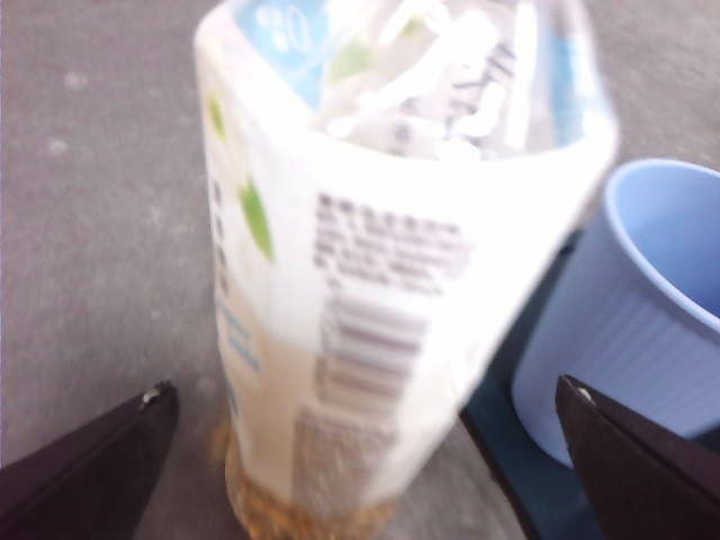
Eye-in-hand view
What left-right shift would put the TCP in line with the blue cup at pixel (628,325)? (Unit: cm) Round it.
8 centimetres right
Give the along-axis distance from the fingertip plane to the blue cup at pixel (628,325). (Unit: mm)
around 30 millimetres
